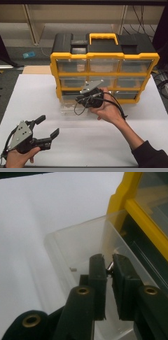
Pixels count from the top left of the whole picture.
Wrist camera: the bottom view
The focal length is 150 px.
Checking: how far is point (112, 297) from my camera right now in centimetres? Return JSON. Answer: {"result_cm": 23.1}
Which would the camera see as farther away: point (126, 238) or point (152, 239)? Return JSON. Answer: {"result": "point (126, 238)"}
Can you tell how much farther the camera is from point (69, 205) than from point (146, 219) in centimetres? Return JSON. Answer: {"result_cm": 18.2}
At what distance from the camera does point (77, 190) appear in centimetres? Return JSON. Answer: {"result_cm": 36.8}
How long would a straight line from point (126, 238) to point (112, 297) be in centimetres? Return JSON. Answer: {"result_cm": 9.8}
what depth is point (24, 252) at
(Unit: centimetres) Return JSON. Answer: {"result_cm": 26.9}
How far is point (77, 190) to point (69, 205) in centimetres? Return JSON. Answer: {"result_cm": 5.7}
